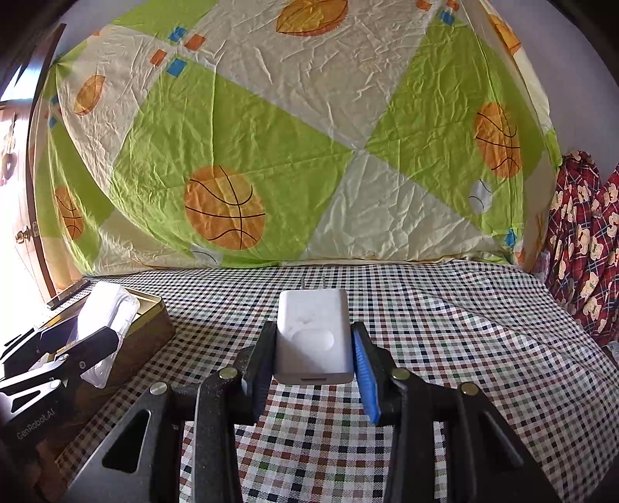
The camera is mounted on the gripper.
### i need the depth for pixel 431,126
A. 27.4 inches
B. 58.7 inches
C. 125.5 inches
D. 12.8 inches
D.

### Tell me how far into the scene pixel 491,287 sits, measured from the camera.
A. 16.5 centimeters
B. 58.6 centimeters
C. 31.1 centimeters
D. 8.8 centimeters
C.

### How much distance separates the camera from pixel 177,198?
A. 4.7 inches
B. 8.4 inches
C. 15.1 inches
C.

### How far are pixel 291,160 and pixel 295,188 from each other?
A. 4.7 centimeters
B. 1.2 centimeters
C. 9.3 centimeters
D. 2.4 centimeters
A.

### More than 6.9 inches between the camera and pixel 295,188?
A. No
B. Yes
B.

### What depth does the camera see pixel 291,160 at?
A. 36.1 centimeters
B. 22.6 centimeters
A.

